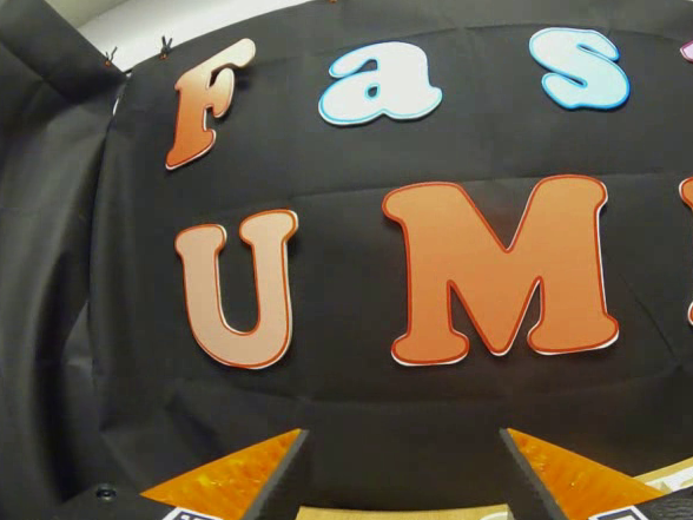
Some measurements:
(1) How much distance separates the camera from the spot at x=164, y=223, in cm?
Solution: 78.3 centimeters
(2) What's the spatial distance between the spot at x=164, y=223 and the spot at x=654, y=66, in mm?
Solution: 1152 millimeters
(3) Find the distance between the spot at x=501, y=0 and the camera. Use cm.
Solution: 59.4 centimeters
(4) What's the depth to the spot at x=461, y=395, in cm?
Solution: 56.6 centimeters
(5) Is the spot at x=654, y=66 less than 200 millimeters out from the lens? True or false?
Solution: False
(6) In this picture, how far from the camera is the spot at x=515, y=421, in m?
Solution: 0.542 meters
